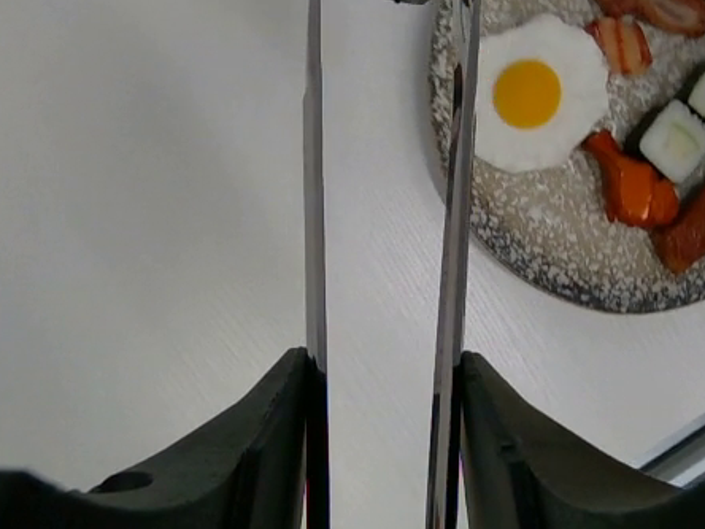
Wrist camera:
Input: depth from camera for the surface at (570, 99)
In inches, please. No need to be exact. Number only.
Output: 14
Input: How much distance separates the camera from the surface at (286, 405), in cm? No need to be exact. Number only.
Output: 10
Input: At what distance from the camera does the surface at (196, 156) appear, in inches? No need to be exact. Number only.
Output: 15
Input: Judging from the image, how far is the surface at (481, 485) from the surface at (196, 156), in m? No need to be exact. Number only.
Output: 0.32
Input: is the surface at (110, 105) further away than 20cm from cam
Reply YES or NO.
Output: YES.
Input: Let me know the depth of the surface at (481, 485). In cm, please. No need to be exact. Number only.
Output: 10
